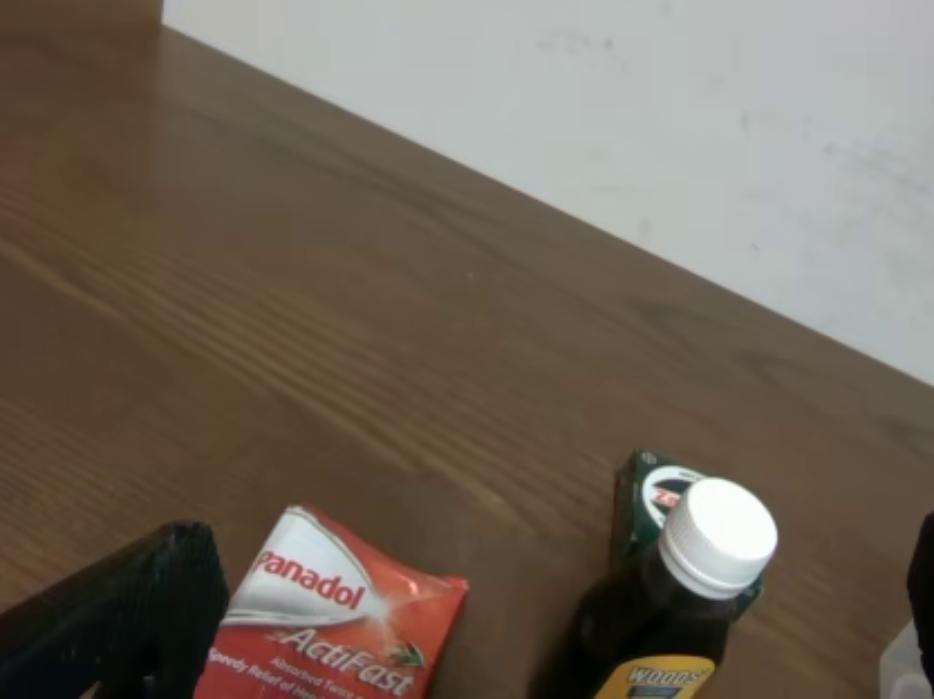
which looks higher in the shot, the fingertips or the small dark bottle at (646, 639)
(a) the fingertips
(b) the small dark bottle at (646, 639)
(a) the fingertips
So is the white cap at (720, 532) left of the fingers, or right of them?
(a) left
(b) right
(b) right
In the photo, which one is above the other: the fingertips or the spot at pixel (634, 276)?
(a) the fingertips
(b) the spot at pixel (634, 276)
(b) the spot at pixel (634, 276)
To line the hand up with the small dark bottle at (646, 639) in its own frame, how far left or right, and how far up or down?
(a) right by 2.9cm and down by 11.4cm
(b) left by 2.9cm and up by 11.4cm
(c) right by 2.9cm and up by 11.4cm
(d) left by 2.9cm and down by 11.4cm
(a) right by 2.9cm and down by 11.4cm
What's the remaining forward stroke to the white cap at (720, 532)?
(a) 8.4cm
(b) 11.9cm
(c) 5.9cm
(a) 8.4cm
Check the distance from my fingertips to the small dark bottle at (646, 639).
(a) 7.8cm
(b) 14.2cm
(b) 14.2cm
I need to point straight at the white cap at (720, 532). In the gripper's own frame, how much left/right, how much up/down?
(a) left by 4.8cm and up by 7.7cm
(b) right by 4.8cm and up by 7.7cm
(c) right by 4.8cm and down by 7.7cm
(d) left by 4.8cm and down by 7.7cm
(c) right by 4.8cm and down by 7.7cm
